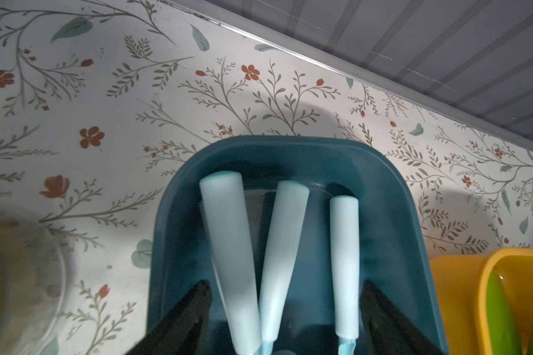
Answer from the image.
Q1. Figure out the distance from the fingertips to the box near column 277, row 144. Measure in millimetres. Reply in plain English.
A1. 76 millimetres.

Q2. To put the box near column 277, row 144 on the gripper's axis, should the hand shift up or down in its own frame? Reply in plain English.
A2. It's up.

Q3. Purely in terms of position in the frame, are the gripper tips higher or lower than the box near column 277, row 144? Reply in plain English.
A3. The gripper tips are lower in the frame.

